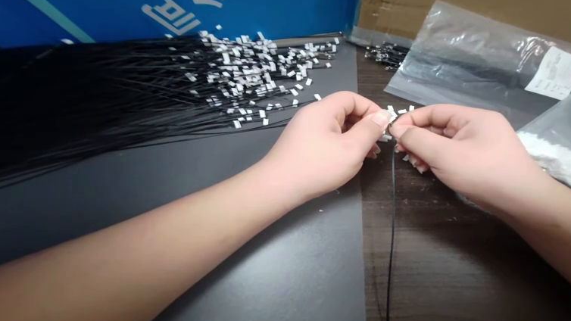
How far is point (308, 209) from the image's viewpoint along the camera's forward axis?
0.22 metres

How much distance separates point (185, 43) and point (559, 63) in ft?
1.40

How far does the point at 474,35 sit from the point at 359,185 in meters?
0.27

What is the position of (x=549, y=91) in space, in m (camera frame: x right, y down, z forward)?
(0.306, -0.110, 0.215)

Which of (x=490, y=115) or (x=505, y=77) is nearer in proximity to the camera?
(x=490, y=115)

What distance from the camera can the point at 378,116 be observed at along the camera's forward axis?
0.632 ft

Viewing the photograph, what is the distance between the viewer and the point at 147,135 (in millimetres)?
295

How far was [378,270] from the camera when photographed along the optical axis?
0.18 metres

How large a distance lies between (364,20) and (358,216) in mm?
326

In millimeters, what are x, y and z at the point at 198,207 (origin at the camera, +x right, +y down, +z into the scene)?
(-49, 38, 165)

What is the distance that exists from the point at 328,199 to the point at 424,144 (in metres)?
0.11

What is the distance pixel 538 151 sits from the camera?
192 mm

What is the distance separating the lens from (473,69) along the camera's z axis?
0.826 ft

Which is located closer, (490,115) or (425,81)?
(490,115)

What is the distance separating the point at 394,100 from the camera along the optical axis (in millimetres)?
286

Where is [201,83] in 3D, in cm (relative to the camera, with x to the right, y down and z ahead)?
(-8.4, -11.0, 30.3)

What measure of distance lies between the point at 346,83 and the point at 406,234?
25.5cm

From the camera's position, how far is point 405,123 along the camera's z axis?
194 mm

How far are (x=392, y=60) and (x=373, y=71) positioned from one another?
0.04m

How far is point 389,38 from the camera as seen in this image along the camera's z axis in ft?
1.04
